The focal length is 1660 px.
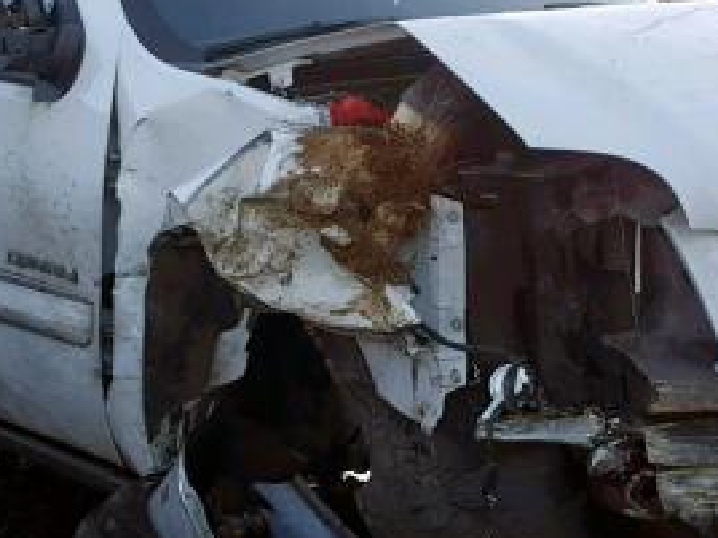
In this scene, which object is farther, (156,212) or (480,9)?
(480,9)

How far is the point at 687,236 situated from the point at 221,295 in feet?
3.25

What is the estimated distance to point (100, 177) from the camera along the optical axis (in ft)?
11.4

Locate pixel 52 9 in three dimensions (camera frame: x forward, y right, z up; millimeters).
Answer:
(3724, -686, 581)

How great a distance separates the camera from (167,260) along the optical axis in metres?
3.34

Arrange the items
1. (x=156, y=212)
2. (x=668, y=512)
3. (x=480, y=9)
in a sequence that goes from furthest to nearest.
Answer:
(x=480, y=9) > (x=156, y=212) > (x=668, y=512)

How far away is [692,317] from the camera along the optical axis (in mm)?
2821

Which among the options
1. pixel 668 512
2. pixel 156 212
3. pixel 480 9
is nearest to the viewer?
pixel 668 512

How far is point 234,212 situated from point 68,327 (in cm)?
72

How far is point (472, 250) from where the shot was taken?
3008mm

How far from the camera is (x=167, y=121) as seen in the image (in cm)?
336

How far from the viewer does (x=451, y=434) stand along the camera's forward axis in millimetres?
2977

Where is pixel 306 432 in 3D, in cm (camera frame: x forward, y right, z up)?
(346, -11, -34)

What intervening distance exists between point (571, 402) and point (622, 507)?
0.21 m

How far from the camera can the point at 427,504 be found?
2.99 metres

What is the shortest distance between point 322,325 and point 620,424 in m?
0.55

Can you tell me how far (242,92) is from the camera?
3.27 meters

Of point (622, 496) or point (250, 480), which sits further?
point (250, 480)

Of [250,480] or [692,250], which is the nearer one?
[692,250]

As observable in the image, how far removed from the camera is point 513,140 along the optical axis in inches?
121

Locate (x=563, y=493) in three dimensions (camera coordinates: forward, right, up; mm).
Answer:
(3006, 371, -408)

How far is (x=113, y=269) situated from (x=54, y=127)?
0.38 meters

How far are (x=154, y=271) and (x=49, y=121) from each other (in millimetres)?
507
